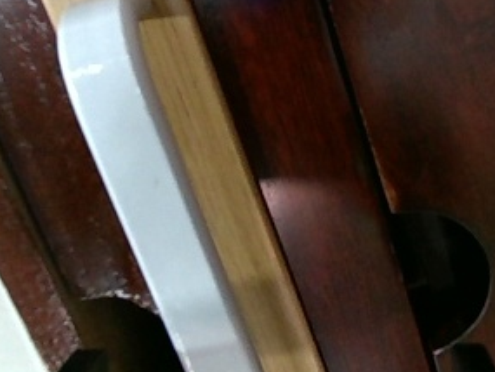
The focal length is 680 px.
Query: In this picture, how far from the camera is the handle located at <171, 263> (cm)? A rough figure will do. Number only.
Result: 13
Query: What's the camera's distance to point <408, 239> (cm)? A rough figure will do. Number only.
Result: 16
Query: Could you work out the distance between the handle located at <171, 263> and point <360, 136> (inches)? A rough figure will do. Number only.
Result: 2
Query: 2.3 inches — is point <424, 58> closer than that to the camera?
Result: no
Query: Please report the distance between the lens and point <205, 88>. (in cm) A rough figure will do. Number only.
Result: 14
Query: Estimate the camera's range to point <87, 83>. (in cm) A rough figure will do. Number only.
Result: 12
